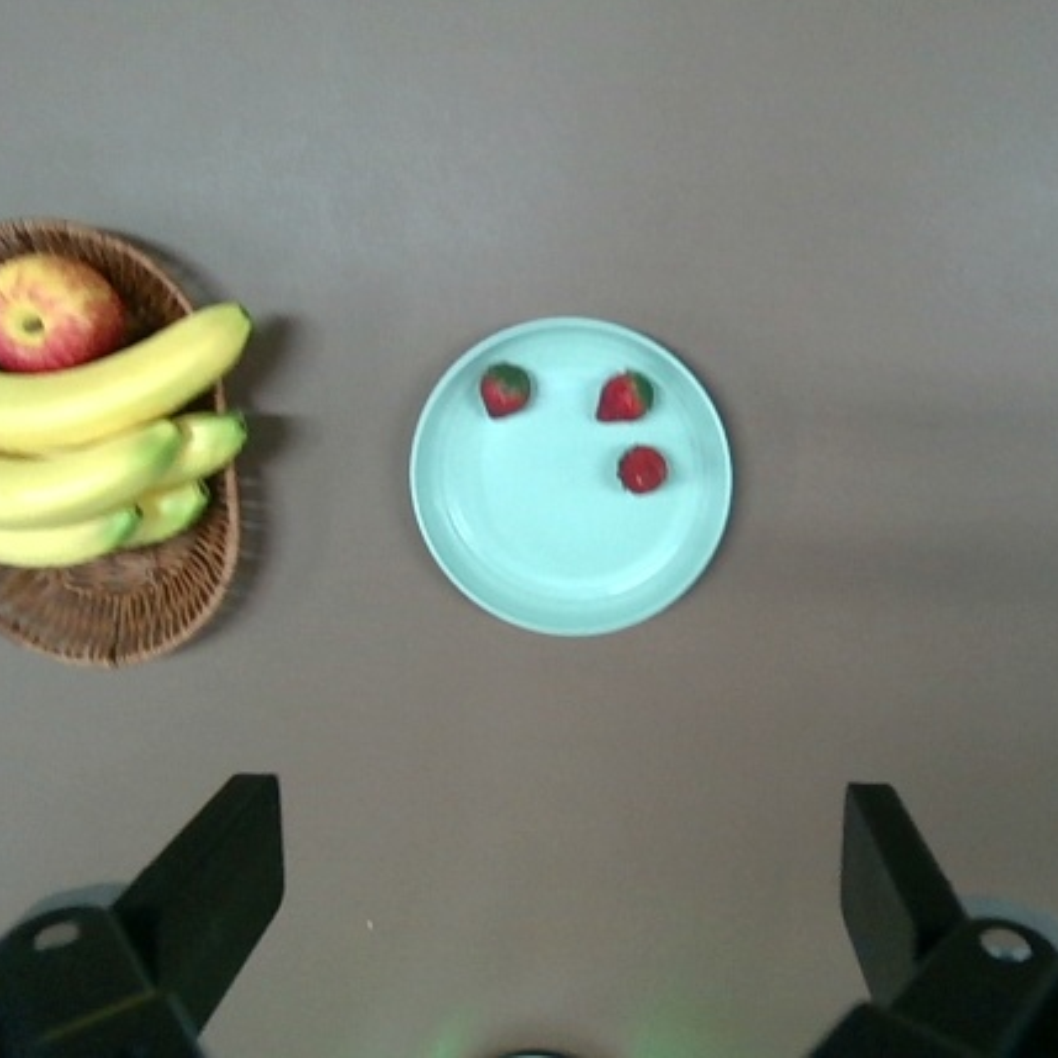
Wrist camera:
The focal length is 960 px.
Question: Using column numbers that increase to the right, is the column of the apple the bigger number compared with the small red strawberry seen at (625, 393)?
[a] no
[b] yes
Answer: a

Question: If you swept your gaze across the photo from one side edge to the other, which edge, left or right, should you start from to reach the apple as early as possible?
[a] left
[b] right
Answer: a

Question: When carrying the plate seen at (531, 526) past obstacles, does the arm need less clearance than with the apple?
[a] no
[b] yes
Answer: a

